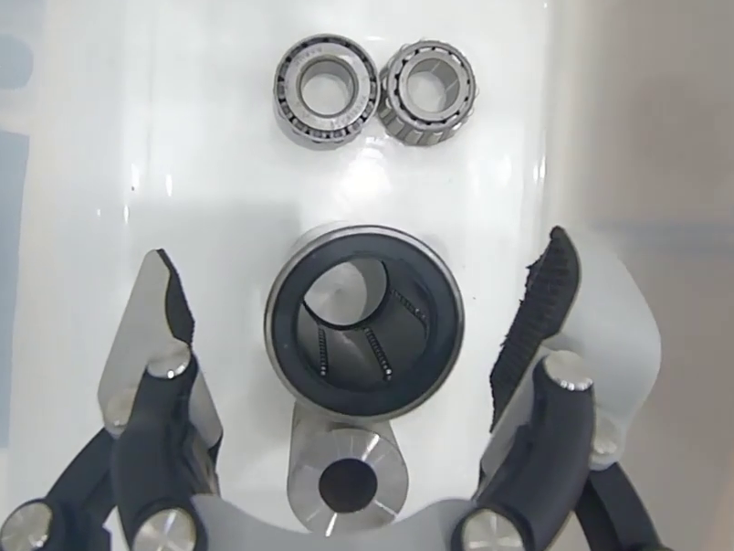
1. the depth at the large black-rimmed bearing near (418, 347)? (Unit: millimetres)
119
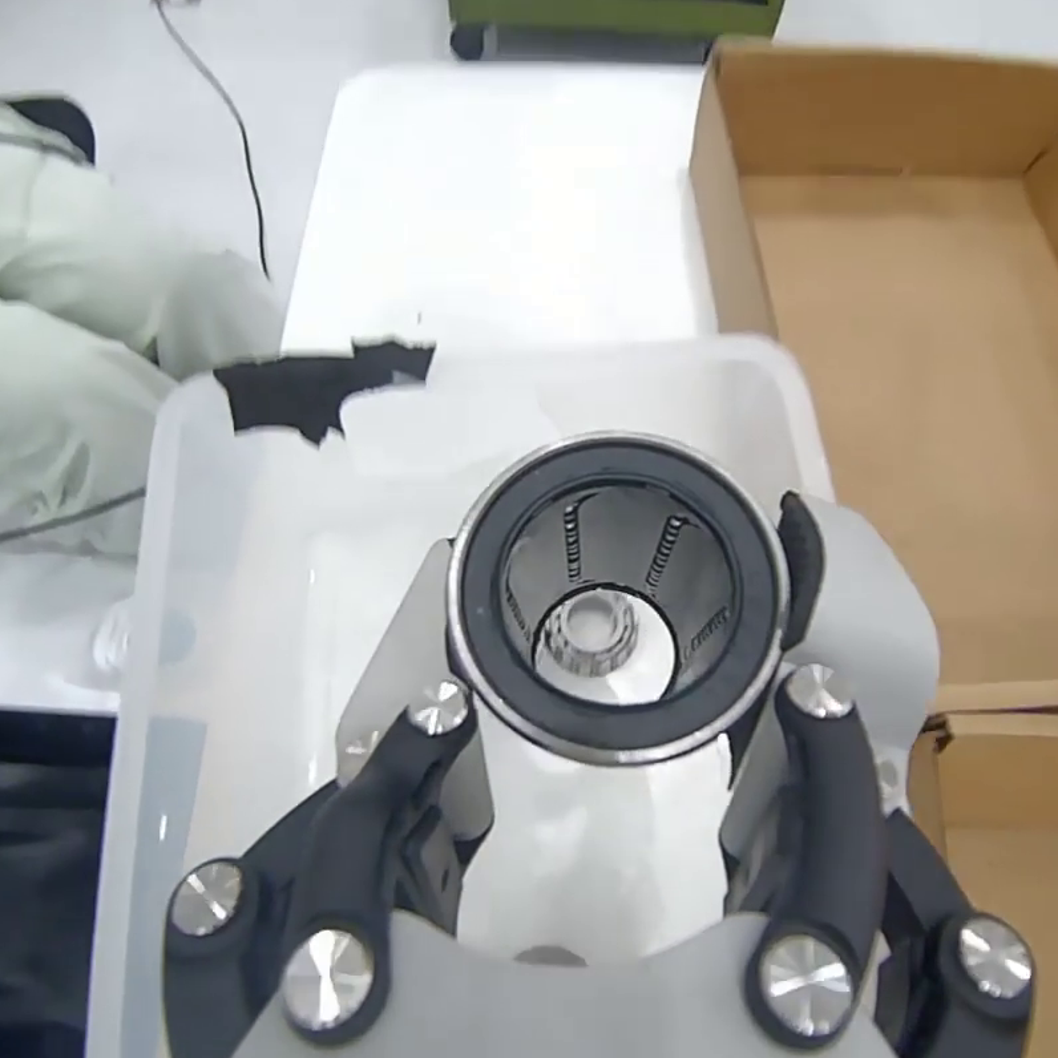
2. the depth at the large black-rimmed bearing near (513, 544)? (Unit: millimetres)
99
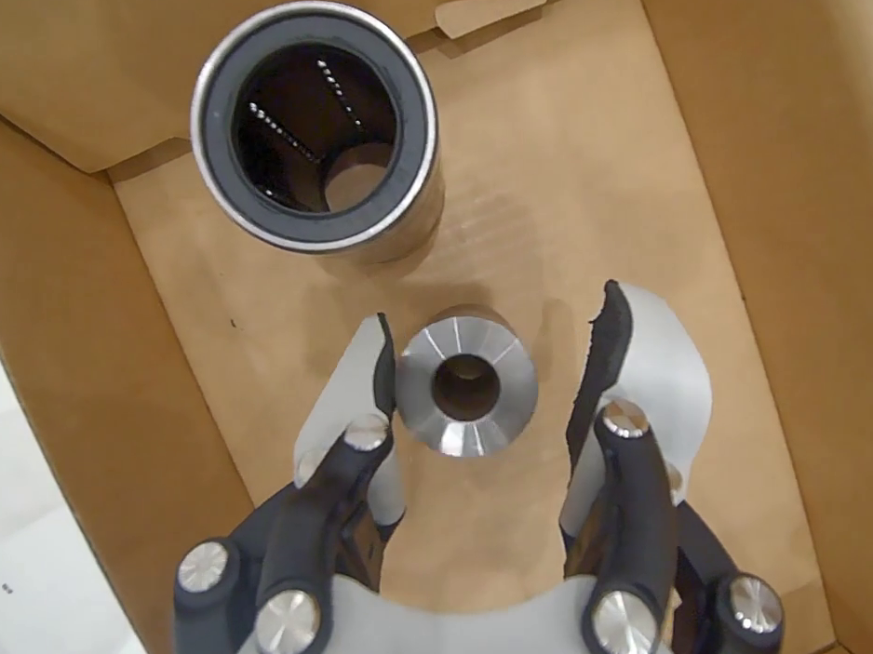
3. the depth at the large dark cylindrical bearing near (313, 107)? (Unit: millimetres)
113
